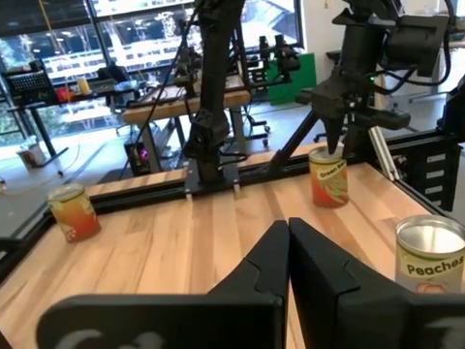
the green-lettered orange can @ (329, 182) span across: 2.6 inches.
object length the green-lettered orange can @ (329, 182): 4.4 inches.
lens-to-green-lettered orange can @ (329, 182) distance: 21.8 inches.
